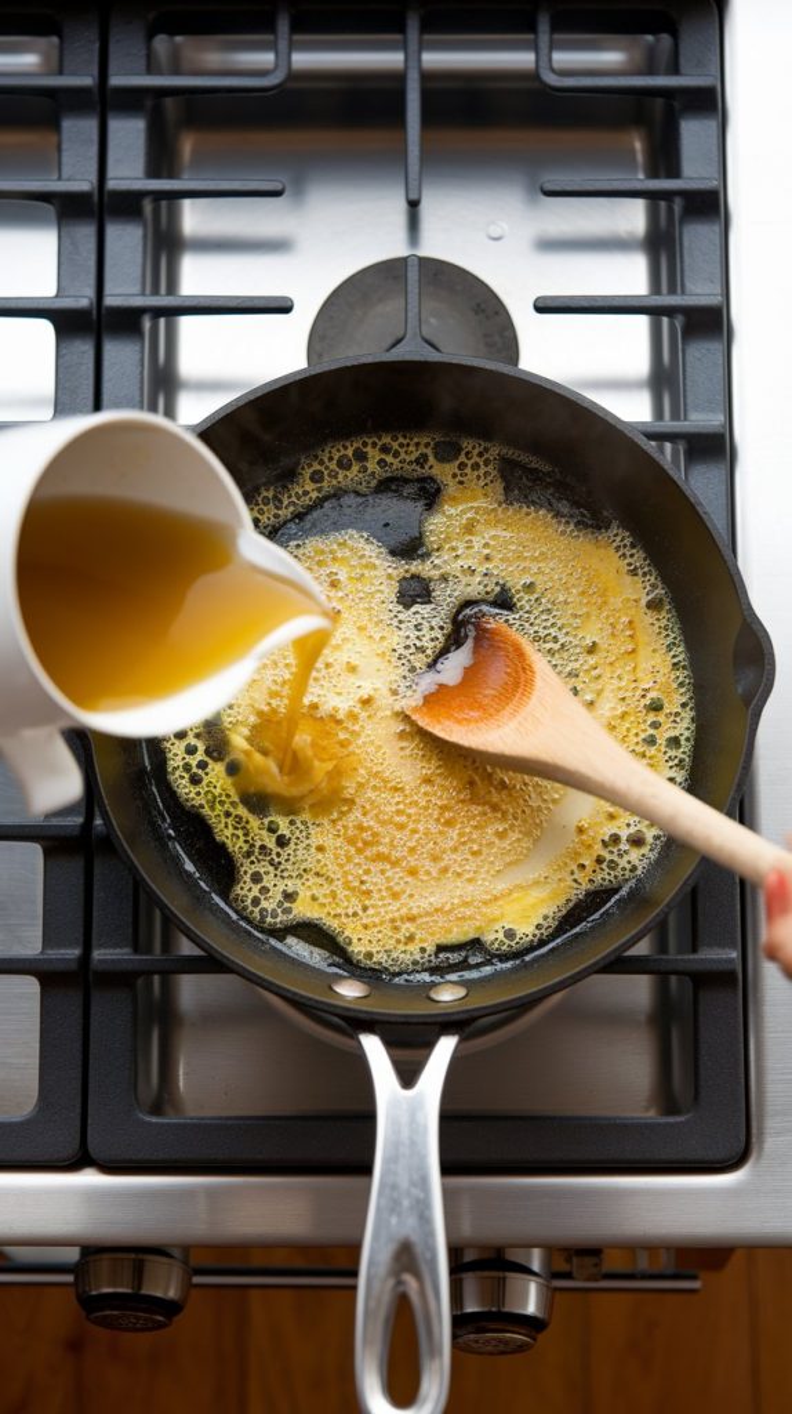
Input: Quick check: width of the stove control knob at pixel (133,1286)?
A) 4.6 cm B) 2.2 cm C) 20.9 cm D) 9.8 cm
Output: A)
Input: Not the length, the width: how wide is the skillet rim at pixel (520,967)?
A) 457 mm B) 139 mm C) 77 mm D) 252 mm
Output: D)
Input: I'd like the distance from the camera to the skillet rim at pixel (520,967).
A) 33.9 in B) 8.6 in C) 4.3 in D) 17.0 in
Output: A)
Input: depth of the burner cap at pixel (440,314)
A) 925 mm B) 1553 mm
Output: A)
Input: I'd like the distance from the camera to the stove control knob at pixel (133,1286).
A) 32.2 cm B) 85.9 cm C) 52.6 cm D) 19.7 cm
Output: B)
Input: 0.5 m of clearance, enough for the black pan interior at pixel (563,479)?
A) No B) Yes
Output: B)
